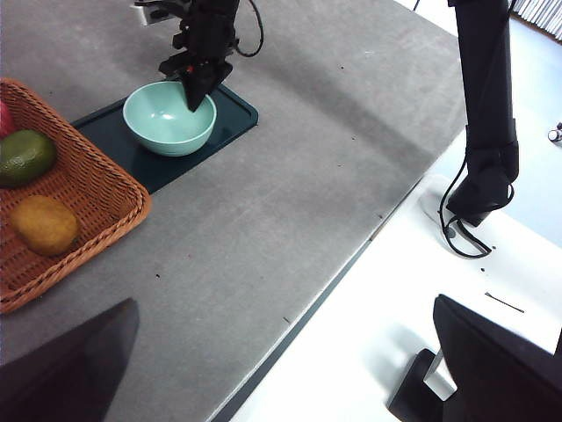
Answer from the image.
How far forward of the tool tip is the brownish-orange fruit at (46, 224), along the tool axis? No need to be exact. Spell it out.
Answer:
twenty-eight centimetres
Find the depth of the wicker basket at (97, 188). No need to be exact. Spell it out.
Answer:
forty-eight centimetres
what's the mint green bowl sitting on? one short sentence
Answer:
The bowl is on a dark rectangular tray.
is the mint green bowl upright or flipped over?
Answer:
upright
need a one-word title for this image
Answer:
Robotics
